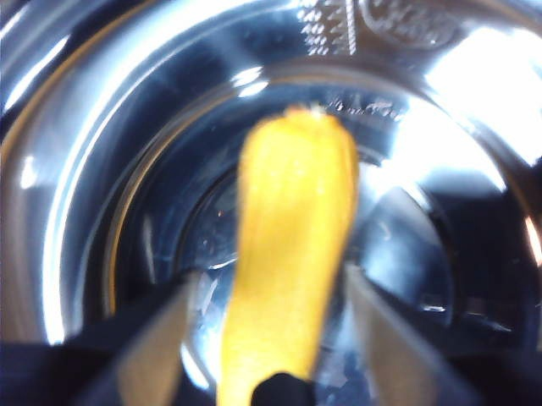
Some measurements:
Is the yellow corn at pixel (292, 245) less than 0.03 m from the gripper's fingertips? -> yes
